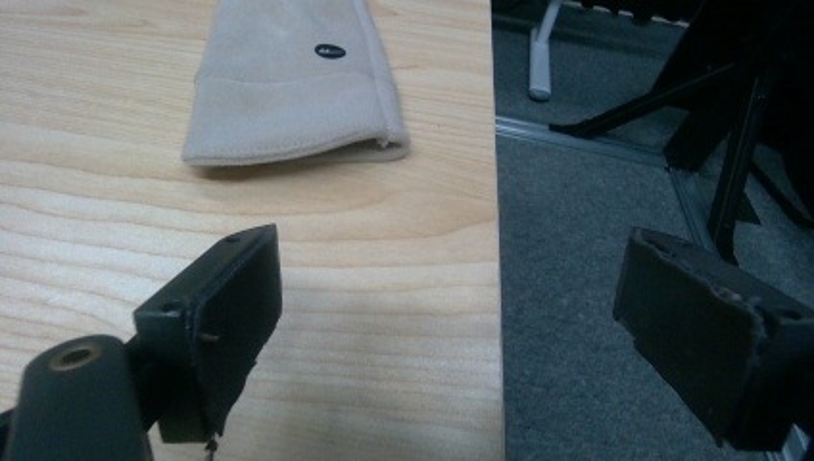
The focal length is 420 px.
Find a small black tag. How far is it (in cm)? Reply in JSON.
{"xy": [329, 52], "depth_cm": 19.8}
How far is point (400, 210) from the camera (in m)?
0.156
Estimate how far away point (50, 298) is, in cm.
11.9
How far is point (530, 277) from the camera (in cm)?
90.2
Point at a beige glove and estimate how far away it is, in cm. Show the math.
Pixel: (298, 97)
Opposite edges: (196, 82), (392, 82)
Apparent span = 392 - 196 = 196 px
Physical span ≈ 8.7 cm
Distance from the camera = focal length · physical span / apparent span = 420 · 8.7 / 196 = 18.6 cm
